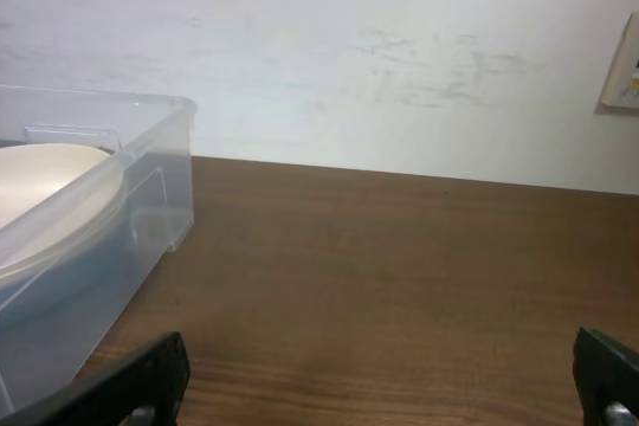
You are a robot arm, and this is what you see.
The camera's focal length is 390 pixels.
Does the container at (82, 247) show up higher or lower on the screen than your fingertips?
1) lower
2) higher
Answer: 2
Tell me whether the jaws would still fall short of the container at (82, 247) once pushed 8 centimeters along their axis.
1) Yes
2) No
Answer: 1
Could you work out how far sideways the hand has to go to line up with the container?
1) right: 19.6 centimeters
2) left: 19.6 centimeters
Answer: 2
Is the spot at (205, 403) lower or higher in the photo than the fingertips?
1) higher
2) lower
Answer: 2
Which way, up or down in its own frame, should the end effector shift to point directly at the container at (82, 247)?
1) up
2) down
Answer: 2
